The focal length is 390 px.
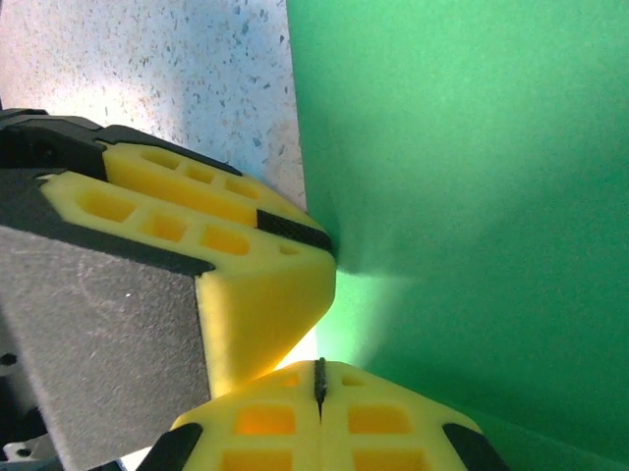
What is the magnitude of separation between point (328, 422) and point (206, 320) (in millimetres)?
27

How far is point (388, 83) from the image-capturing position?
87mm

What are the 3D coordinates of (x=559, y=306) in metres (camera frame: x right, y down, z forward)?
(0.045, 0.012, 0.070)

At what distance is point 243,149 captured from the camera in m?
0.131

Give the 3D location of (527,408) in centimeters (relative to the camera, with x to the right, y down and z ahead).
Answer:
(4.3, 3.4, 7.7)

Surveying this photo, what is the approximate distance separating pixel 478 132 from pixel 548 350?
44mm

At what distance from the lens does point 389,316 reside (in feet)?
0.323

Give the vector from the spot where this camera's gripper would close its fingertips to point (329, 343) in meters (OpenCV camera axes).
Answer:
(0.003, -0.003, 0.024)

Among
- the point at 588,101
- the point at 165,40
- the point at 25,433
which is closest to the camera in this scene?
the point at 588,101

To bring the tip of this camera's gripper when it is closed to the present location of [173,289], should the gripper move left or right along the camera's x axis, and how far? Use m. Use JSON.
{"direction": "left", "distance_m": 0.025}

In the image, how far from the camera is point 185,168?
0.342 ft

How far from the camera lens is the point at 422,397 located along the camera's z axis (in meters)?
0.071

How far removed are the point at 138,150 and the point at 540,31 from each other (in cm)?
9.3

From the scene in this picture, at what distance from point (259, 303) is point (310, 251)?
20 millimetres

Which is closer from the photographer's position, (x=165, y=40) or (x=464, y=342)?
(x=464, y=342)

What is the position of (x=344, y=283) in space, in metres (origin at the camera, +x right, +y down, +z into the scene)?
(0.008, 0.012, 0.108)

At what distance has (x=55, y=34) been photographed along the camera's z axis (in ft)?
0.875

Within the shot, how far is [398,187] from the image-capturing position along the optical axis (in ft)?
0.296

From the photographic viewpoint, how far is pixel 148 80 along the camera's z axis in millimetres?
174

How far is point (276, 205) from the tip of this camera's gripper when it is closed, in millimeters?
48

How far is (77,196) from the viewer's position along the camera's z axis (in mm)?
69

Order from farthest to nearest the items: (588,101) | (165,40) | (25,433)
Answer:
1. (165,40)
2. (25,433)
3. (588,101)

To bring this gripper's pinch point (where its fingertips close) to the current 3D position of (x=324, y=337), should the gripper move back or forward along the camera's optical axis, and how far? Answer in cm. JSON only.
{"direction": "forward", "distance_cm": 2.5}

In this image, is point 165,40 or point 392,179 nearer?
point 392,179

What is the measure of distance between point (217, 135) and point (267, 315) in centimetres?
8.8

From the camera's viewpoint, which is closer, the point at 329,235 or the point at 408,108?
the point at 408,108

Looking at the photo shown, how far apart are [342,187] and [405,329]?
0.130 feet
